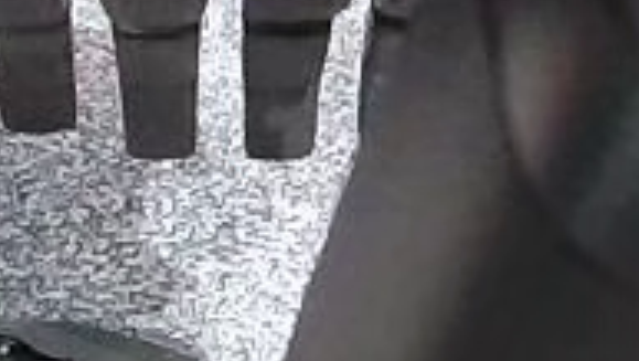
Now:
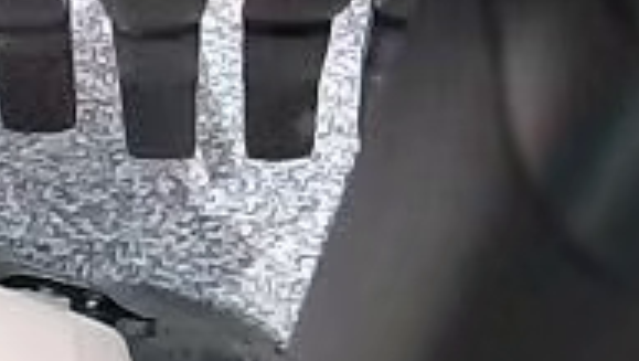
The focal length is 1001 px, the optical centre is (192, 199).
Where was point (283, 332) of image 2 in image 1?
[210, 355]
